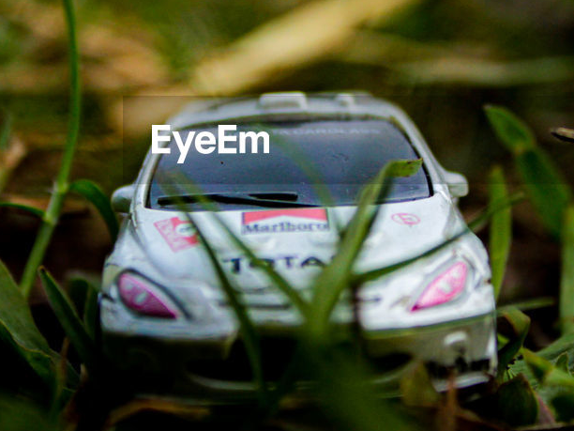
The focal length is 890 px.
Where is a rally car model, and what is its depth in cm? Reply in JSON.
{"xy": [294, 234], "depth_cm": 6.7}
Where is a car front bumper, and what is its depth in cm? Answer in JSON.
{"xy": [280, 354], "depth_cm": 6.3}
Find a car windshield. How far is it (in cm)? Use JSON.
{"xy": [285, 166], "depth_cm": 7.9}
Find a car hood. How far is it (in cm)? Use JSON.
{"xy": [282, 239], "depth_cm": 6.6}
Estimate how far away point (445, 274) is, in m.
0.066
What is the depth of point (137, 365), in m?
0.063
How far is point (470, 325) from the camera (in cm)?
6.3
